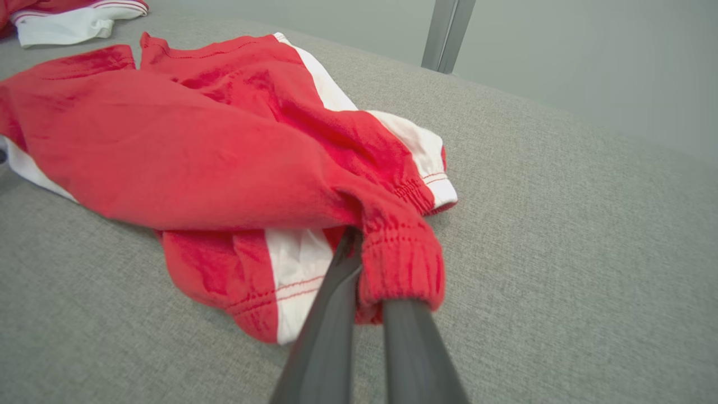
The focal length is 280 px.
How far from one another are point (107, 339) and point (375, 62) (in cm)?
30.6

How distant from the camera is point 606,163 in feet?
0.721

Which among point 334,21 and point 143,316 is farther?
point 334,21

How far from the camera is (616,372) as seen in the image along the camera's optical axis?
0.120 meters

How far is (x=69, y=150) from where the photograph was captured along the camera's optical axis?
161mm

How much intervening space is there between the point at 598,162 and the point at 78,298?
0.348m

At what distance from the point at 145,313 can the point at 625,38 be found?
2.135 feet

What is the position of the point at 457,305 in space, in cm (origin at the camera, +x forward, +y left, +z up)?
(13.3, -4.8, -5.1)

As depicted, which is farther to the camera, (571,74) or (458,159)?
(571,74)

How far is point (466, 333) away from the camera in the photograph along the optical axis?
12.6 centimetres

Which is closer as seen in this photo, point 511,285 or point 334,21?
point 511,285

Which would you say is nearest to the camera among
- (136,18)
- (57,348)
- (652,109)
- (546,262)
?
(57,348)

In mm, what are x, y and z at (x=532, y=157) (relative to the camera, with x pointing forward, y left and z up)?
(210, -133, 33)

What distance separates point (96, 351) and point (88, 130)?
133 millimetres

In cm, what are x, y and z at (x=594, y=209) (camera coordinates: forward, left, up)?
(18.2, -16.0, -0.6)

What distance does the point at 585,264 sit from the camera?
154mm

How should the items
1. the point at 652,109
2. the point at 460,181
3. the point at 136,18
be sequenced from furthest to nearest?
the point at 652,109 → the point at 136,18 → the point at 460,181

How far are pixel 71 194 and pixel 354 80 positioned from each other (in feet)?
0.731

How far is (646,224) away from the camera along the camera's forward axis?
180 mm

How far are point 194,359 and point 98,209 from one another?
102mm

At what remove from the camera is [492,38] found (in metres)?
0.486

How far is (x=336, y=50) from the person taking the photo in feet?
0.999

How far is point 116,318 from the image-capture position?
11.8cm
